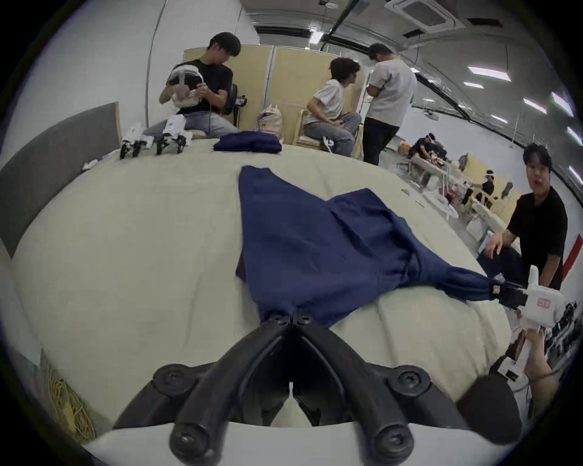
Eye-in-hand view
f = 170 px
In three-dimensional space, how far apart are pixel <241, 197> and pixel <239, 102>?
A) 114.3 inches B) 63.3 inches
B)
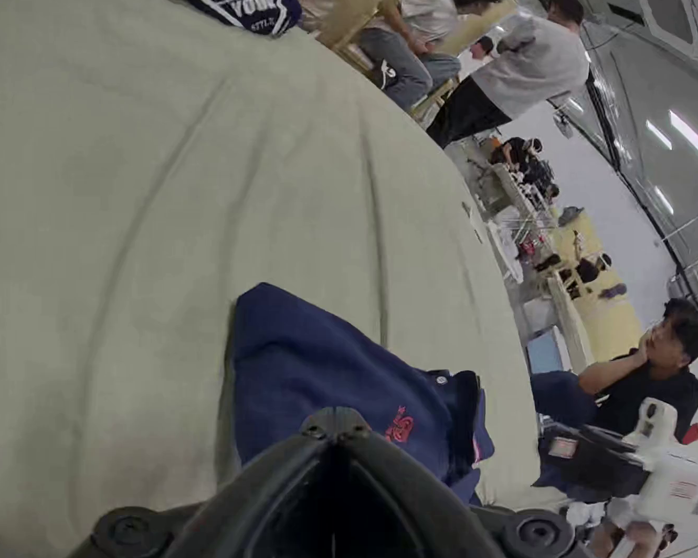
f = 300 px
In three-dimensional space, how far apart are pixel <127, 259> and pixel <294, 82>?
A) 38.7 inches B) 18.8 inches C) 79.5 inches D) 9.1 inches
B)
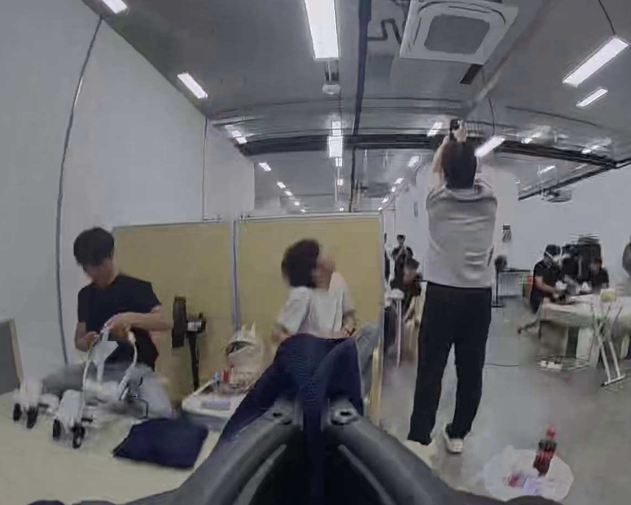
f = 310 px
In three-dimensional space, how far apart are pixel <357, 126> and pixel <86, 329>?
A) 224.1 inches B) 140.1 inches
A)
